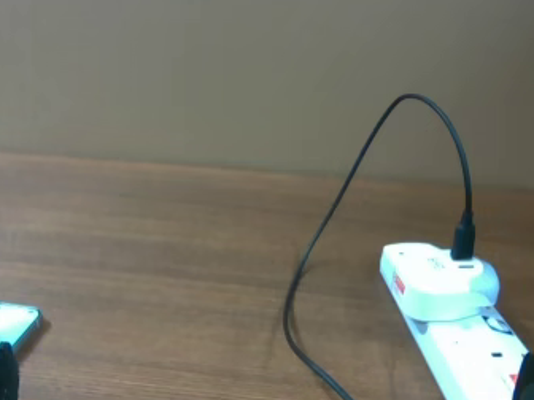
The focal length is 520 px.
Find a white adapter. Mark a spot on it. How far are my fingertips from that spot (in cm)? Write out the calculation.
Where the fingertips would meet: pixel (265, 376), depth ≈ 9.5 cm
White adapter: pixel (442, 289), depth ≈ 35.4 cm
Ahead = object depth - fingertip depth = 35.4 - 9.5 = 25.9 cm
Right of the fingertips ≈ 12.1 cm
Down from the fingertips ≈ 3.6 cm
Total distance = sqrt(ahead^2 + right^2 + down^2) = sqrt(25.9^2 + 12.1^2 + 3.6^2) = 28.8 cm
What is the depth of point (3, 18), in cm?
59.8
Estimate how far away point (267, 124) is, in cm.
63.1
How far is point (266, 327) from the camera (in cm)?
38.6
